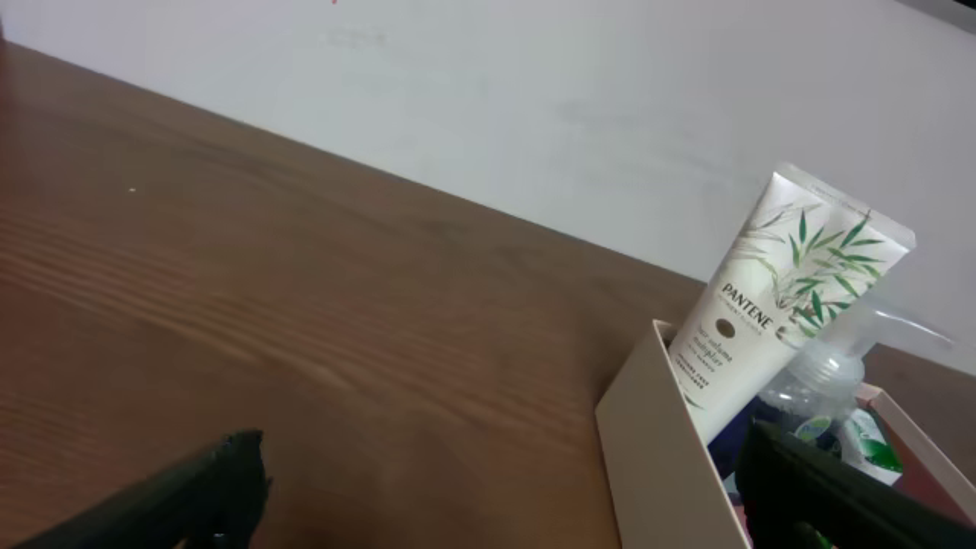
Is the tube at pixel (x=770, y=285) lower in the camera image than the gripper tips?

no

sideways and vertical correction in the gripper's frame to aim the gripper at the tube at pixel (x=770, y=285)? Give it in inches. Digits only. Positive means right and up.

5.6, -1.7

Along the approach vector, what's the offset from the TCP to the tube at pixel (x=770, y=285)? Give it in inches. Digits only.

6.1

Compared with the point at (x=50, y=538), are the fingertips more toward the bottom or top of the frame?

top

